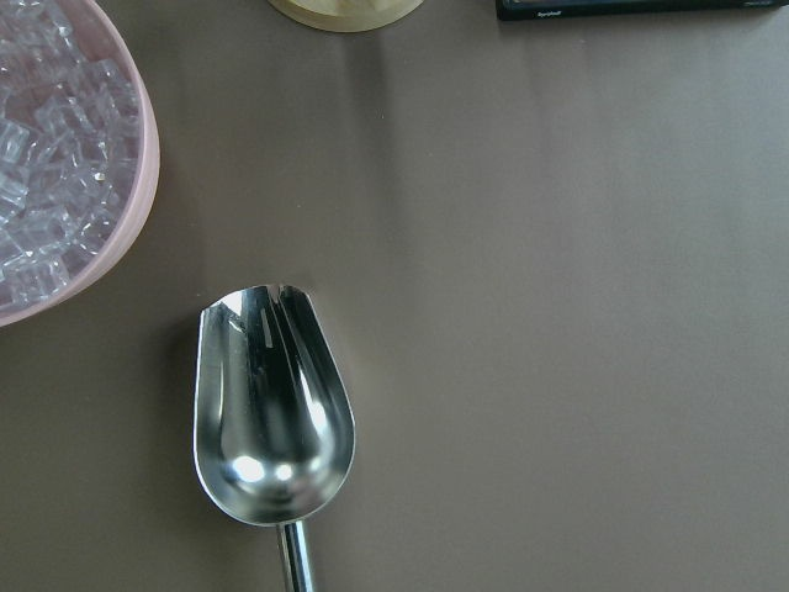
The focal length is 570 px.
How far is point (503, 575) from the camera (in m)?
0.388
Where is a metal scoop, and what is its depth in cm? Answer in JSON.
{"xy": [273, 410], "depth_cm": 36.0}
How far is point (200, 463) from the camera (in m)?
0.344
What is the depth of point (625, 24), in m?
0.399
